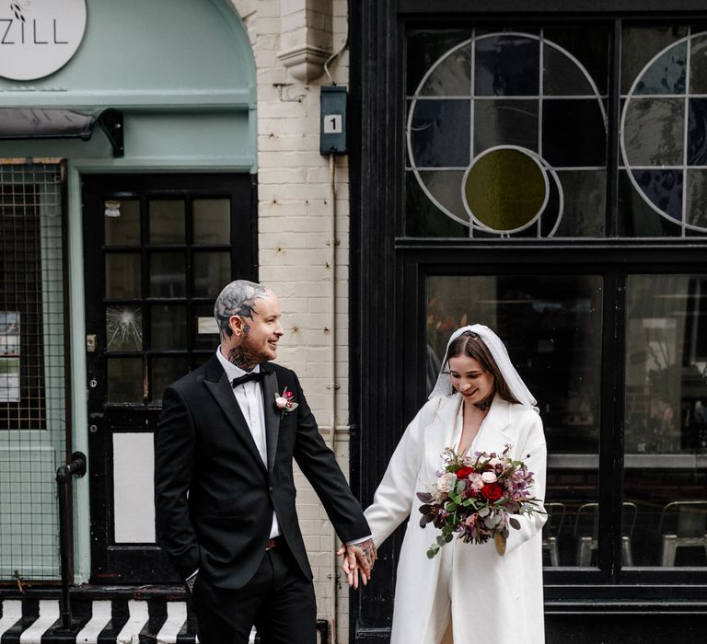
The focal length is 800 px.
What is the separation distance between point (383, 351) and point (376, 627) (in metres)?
1.69

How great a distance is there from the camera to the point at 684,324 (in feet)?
16.4

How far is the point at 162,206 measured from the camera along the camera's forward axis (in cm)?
537

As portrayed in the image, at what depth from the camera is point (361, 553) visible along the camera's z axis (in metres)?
3.34

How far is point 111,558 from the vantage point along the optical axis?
17.7ft

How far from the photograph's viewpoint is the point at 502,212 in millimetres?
4867

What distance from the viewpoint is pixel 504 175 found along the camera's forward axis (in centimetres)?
488

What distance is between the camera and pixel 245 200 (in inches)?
209

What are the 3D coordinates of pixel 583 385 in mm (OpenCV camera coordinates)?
(1427, 398, 4949)

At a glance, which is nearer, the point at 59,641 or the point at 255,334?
the point at 255,334

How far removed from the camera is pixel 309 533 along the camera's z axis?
16.8 feet

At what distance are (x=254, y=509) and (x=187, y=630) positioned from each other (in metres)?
2.24

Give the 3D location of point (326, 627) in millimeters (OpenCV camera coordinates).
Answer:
(-172, 1939, 5047)

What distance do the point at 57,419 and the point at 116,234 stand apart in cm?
131

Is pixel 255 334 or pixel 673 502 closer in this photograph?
pixel 255 334

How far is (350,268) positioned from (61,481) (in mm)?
2201

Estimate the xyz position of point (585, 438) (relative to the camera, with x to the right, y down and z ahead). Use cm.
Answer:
(145, 73, 496)

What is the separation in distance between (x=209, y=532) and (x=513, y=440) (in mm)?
1287

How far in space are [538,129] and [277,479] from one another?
287 centimetres

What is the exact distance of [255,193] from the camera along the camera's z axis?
5254mm
